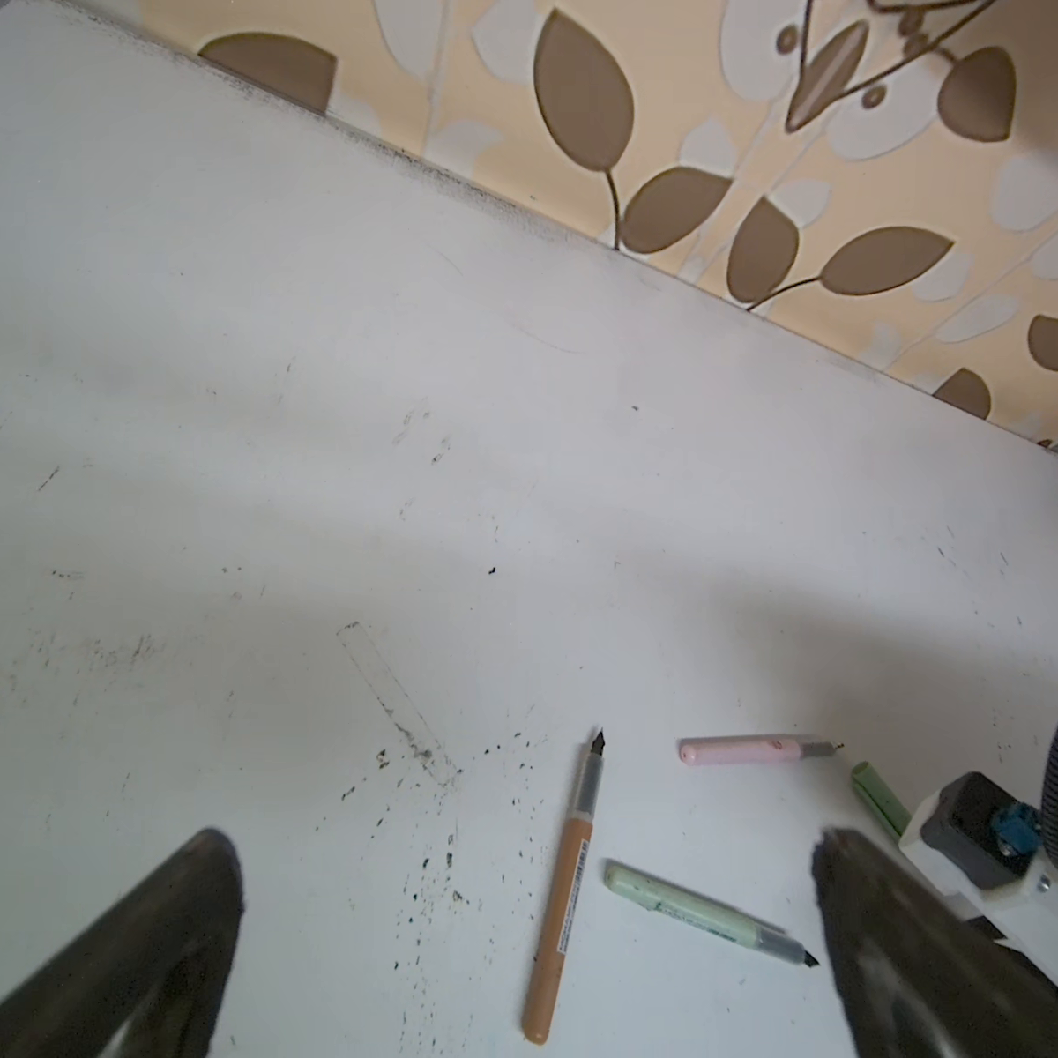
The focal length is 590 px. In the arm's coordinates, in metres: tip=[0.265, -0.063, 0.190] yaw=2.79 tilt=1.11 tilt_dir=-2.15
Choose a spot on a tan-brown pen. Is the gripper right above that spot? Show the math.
Tan-brown pen: at (576, 835)
Spot straight below the gripper: (333, 921)
Gap right in the picture ≈ 0.103 m
Gap up in the picture ≈ 0.033 m
Picture right, in the arm's axes = (cos(yaw), sin(yaw)) = (cos(2.79), sin(2.79)) = (-0.939, 0.344)
Picture up, in the arm's axes = (-sin(yaw), cos(yaw)) = (-0.344, -0.939)
Move = gap right × picture right + gap up × picture up = 0.103 × (-0.939, 0.344) + 0.033 × (-0.344, -0.939) = (-0.108, 0.004) m
Target = tip + move = (0.265, -0.063) + (-0.108, 0.004) = (0.157, -0.059) m
Distance to move = √((-0.108)² + 0.004²) = 0.108 m
Lined up (within 0.02 m)? 0.108 ≥ 0.02, so no
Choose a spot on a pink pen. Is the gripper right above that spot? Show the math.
Pink pen: at (741, 747)
Spot straight below the gripper: (333, 921)
Gap right in the picture ≈ 0.211 m
Gap up in the picture ≈ 0.080 m
Picture right, in the arm's axes = (cos(yaw), sin(yaw)) = (cos(2.79), sin(2.79)) = (-0.939, 0.344)
Picture up, in the arm's axes = (-sin(yaw), cos(yaw)) = (-0.344, -0.939)
Move = gap right × picture right + gap up × picture up = 0.211 × (-0.939, 0.344) + 0.080 × (-0.344, -0.939) = (-0.226, -0.003) m
Target = tip + move = (0.265, -0.063) + (-0.226, -0.003) = (0.039, -0.066) m
Distance to move = √((-0.226)² + (-0.003)²) = 0.226 m
Lined up (within 0.02 m)? 0.226 ≥ 0.02, so no
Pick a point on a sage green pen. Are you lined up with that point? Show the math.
Sage green pen: at (647, 890)
Spot straight below the gripper: (333, 921)
Gap right in the picture ≈ 0.141 m
Gap up in the picture ≈ 0.011 m
Picture right, in the arm's axes = (cos(yaw), sin(yaw)) = (cos(2.79), sin(2.79)) = (-0.939, 0.344)
Picture up, in the arm's axes = (-sin(yaw), cos(yaw)) = (-0.344, -0.939)
Move = gap right × picture right + gap up × picture up = 0.141 × (-0.939, 0.344) + 0.011 × (-0.344, -0.939) = (-0.136, 0.038) m
Target = tip + move = (0.265, -0.063) + (-0.136, 0.038) = (0.129, -0.025) m
Distance to move = √((-0.136)² + 0.038²) = 0.141 m
Lined up (within 0.02 m)? 0.141 ≥ 0.02, so no
